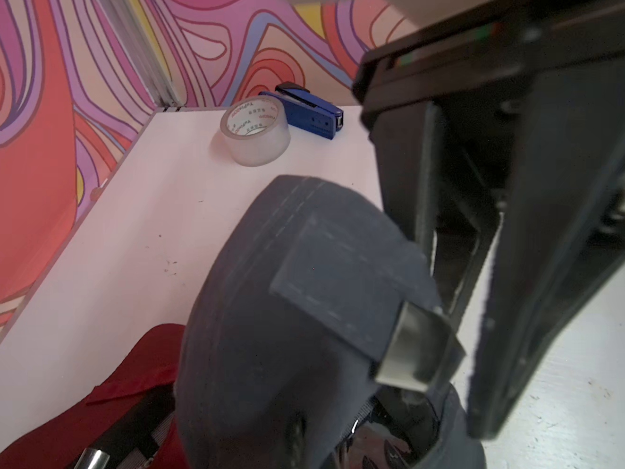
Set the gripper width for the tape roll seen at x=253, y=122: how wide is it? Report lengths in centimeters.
about 9 cm

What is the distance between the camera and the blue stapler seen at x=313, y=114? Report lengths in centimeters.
about 48 cm

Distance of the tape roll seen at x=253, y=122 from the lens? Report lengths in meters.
about 0.49 m

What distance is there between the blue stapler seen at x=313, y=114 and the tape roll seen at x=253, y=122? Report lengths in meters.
about 0.09 m

